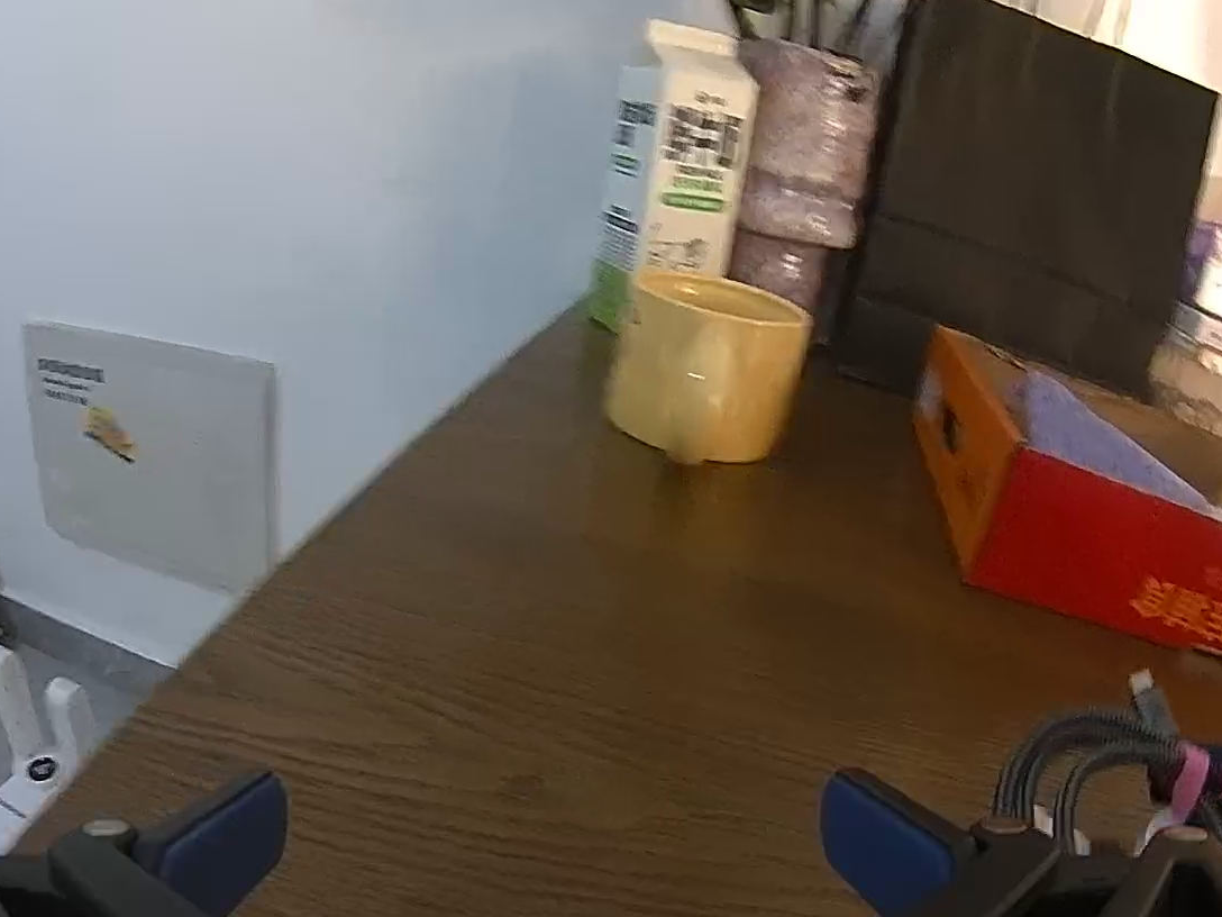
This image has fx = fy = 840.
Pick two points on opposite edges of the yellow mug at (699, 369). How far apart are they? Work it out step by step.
Real size: about 9.3 cm
Edge pixels: (617, 347), (792, 394)
Size in pixels = sqrt((792 - 617)^2 + (394 - 347)^2) = 181 px
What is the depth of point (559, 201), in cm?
71.7
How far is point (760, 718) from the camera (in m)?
0.256
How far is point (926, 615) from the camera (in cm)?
32.3
